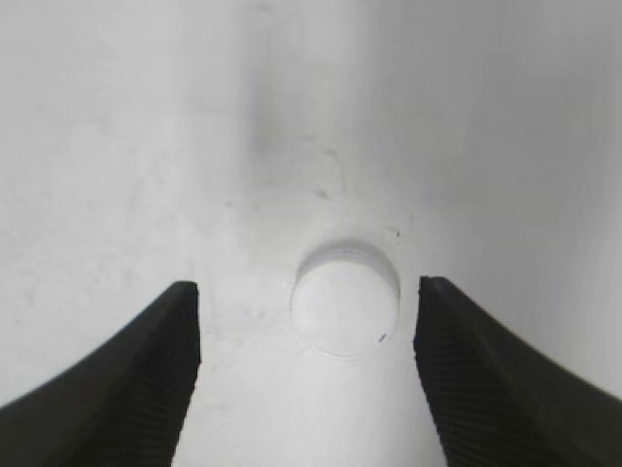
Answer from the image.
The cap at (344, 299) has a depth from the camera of 179 mm.
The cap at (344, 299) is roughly 40 mm across.
